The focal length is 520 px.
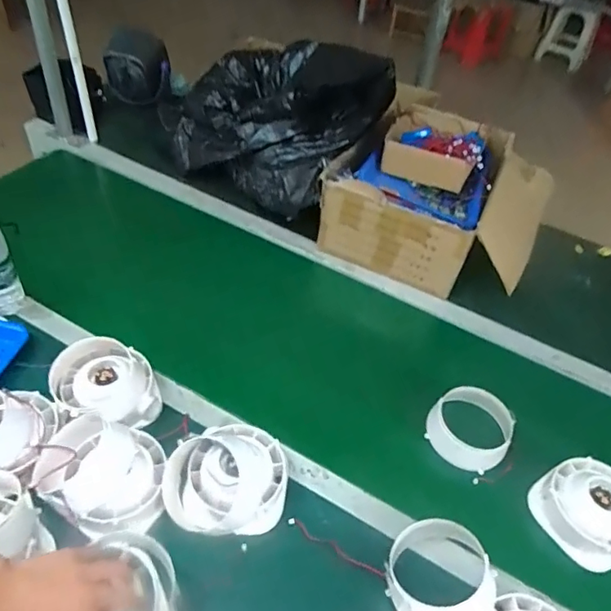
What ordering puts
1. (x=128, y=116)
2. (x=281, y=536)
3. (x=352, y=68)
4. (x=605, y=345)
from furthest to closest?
(x=128, y=116), (x=352, y=68), (x=605, y=345), (x=281, y=536)

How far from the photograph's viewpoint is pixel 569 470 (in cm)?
75.1

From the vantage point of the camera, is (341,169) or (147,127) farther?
(147,127)

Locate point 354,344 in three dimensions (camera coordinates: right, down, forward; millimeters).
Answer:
(104, 82, 1108)

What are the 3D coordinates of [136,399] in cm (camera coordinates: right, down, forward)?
(-24.6, 13.6, 76.0)

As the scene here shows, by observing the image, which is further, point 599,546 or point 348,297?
point 348,297

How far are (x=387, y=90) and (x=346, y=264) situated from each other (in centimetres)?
38.6

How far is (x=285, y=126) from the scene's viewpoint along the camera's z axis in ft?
3.40

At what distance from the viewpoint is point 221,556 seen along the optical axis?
0.67 meters

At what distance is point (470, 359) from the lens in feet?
3.29

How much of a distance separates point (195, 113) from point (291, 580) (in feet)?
3.19

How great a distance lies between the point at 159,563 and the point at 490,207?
2.688 ft

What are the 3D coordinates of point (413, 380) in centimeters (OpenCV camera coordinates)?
(21.8, 15.0, 105.6)

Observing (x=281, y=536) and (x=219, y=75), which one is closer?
(x=281, y=536)

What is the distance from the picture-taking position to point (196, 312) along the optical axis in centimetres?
123.4

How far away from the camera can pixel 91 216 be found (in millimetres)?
1235

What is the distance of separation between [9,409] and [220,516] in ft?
1.06

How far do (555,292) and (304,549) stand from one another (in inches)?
28.09

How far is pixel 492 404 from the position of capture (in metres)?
0.81

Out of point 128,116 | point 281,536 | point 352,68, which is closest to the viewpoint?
point 281,536

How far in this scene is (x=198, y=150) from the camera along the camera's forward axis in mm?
1142

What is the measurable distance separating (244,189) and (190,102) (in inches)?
11.68

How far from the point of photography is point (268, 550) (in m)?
0.68
